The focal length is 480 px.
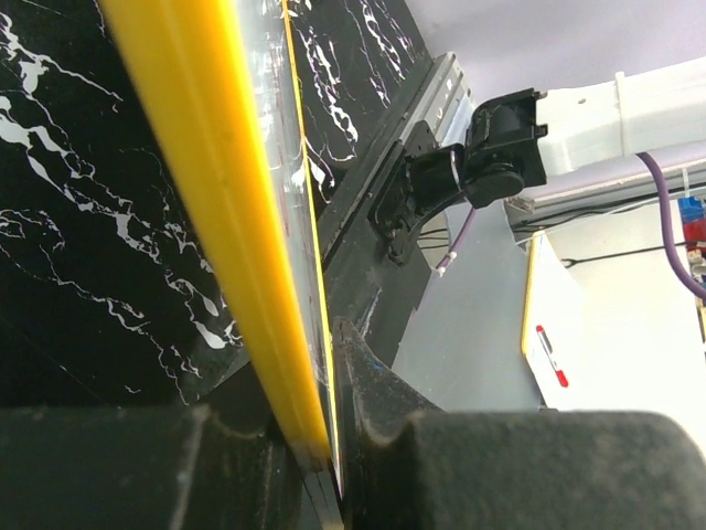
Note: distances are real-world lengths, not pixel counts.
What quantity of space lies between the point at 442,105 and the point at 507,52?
134mm

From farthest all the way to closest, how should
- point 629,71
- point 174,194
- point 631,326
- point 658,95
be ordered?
1. point 631,326
2. point 629,71
3. point 658,95
4. point 174,194

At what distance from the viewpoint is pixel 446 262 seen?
1.890 ft

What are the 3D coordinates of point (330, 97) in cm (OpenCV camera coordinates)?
(-2.1, -15.5, 44.2)

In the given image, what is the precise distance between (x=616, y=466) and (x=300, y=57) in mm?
434

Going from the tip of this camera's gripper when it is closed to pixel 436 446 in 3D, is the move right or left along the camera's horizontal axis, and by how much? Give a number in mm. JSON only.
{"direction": "right", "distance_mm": 16}

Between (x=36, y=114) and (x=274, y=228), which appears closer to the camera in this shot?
(x=274, y=228)

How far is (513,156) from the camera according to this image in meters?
0.43

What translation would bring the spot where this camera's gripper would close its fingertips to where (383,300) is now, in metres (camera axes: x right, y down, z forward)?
(0.038, 0.015, 0.306)

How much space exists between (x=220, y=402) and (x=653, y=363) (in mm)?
2837

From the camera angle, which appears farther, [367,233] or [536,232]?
[536,232]

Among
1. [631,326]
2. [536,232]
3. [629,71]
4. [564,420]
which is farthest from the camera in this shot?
[631,326]

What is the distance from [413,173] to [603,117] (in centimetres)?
18.0

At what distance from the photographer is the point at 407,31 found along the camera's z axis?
615mm

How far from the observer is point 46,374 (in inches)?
8.36

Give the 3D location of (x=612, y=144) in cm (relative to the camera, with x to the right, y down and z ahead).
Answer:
(21.5, -10.0, 40.5)

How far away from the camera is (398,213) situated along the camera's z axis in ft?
1.63

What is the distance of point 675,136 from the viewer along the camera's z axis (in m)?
0.39

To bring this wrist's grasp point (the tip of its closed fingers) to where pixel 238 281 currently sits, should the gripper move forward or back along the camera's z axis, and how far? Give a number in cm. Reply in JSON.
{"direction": "back", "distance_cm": 10.0}

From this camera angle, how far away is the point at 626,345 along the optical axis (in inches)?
101.43

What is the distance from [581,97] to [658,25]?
30.9 centimetres

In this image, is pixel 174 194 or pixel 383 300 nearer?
pixel 174 194

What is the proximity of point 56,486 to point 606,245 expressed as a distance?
11.598ft

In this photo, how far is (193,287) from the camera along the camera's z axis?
287 mm

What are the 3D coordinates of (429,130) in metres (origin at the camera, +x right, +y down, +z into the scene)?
(0.095, -0.168, 0.604)

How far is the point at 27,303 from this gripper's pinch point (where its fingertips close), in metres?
0.15

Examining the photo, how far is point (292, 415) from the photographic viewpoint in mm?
68
